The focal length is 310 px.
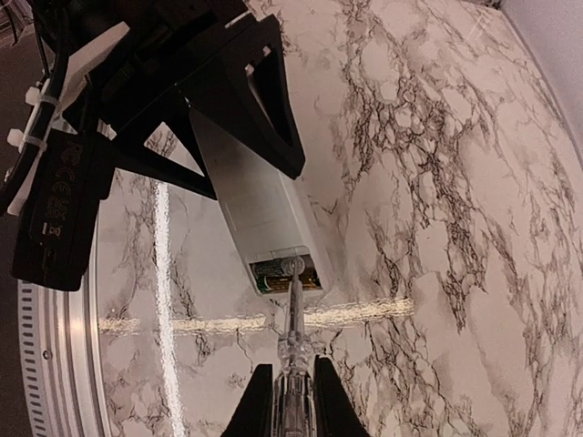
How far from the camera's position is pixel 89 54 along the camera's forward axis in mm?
84

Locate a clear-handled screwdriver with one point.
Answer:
(292,350)

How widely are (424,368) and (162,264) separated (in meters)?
0.29

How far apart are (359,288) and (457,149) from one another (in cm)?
21.4

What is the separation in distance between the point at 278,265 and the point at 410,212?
20.2 cm

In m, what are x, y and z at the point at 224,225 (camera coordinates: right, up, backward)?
(-0.060, -0.009, -0.312)

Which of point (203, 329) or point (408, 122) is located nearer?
point (203, 329)

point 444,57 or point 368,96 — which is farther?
point 444,57

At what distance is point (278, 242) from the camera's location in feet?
0.56

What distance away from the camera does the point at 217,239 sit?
1.008 ft

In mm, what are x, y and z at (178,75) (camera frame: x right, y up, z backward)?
(-37, 50, -100)

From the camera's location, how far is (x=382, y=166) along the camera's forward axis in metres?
0.33

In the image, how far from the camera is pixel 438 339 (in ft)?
0.93

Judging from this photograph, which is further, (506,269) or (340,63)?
(340,63)

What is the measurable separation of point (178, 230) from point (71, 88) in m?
0.23

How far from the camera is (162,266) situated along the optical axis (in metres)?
0.30

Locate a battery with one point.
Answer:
(284,274)

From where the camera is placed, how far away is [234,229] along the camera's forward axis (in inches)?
7.22

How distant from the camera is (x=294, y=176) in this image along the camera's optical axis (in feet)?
0.51
